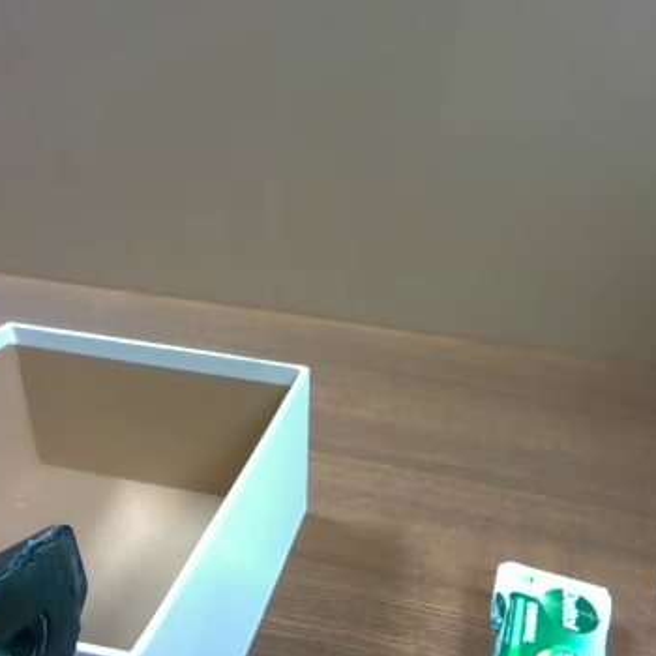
Distance from the jaw tips to the box at (x=126, y=439) along the approach axis, in centimeters? Number only. 24.4
Exercise: find the lateral displacement from the fingertips to the box at (x=126, y=439). Answer in centimeters. left: 16.6
